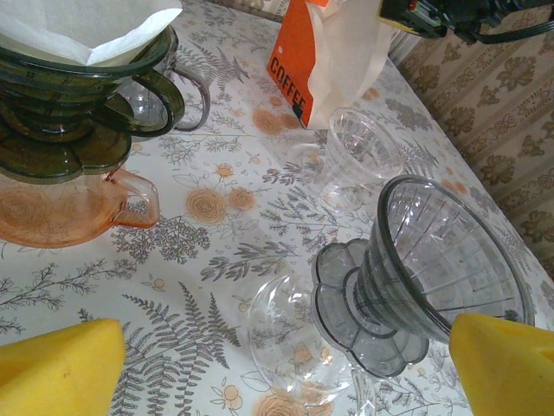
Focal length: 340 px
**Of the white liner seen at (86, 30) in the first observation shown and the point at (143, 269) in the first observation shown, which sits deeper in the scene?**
The point at (143, 269) in the first observation shown is farther.

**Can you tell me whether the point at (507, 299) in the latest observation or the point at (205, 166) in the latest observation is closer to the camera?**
The nearer one is the point at (507, 299) in the latest observation.

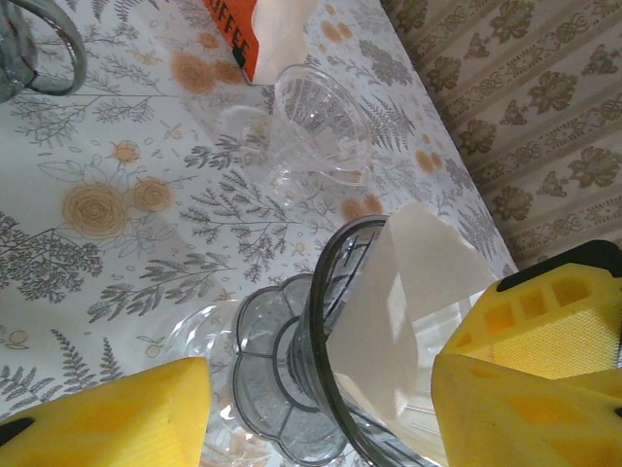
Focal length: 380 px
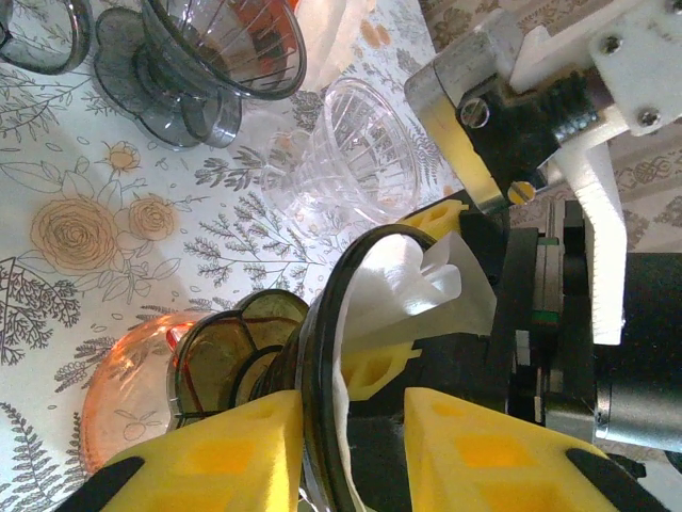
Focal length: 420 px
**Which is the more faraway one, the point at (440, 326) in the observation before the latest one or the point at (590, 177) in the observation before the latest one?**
It would be the point at (590, 177) in the observation before the latest one.

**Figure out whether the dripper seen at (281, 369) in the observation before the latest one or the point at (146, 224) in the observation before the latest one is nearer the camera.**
The dripper seen at (281, 369) in the observation before the latest one is closest.

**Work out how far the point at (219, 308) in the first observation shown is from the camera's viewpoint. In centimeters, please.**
Around 28.1 centimetres.

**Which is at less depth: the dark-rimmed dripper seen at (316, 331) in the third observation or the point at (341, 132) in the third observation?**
The dark-rimmed dripper seen at (316, 331) in the third observation, by the look of it.

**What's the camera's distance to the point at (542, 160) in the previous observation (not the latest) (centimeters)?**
Around 64.4 centimetres.

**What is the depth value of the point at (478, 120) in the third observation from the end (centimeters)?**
Estimated at 73.9 centimetres.

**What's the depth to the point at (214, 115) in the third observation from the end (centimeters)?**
Somewhere near 40.9 centimetres.

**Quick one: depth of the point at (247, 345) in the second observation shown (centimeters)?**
Maybe 18.3 centimetres.

